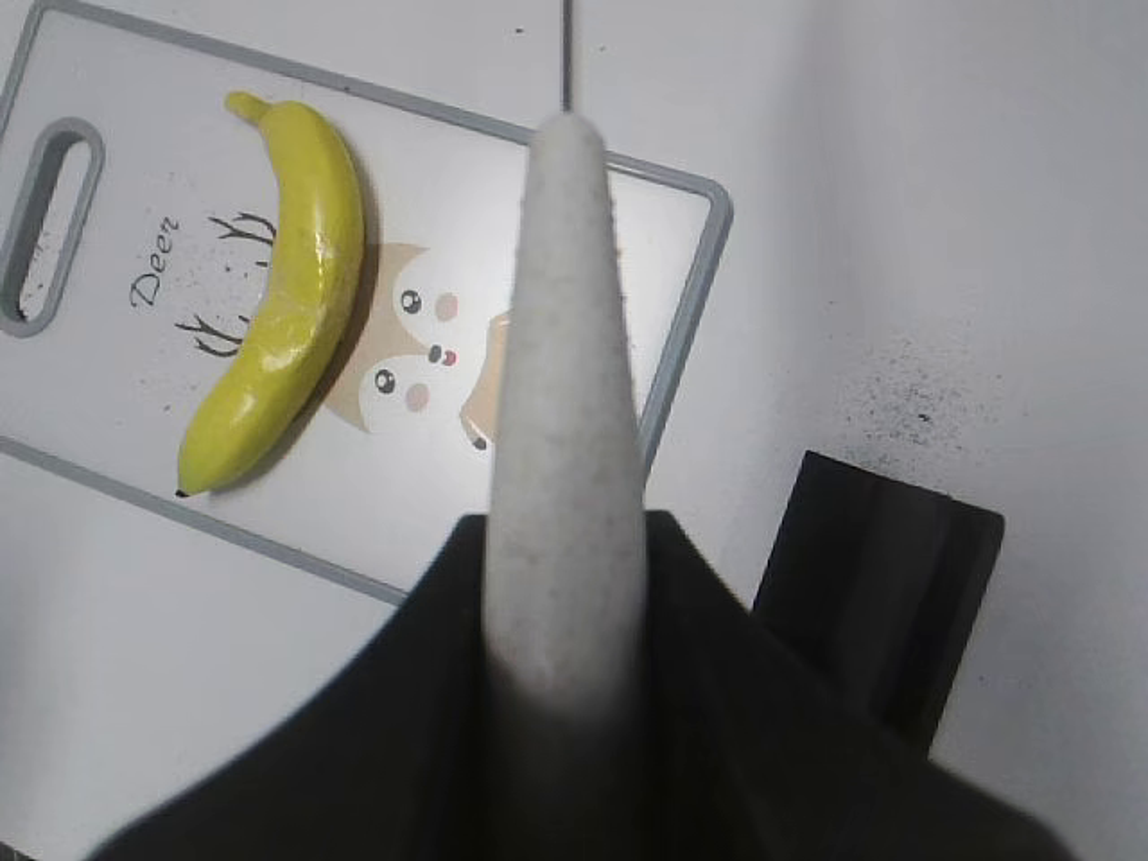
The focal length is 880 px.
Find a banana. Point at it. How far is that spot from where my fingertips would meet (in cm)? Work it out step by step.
Where the fingertips would meet: at (569, 581), depth: about 12.1 cm
Banana: at (244, 413), depth: about 38.8 cm
Forward = object depth - fingertip depth = 38.8 - 12.1 = 26.7 cm
Right of the fingertips: about -14.5 cm
Down from the fingertips: about -1.8 cm
Distance = sqrt(forward^2 + right^2 + down^2) = sqrt(26.7^2 + (-14.5)^2 + (-1.8)^2) = 30.4 cm
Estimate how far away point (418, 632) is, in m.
0.09
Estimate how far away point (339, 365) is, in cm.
41.2
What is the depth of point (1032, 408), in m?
0.36
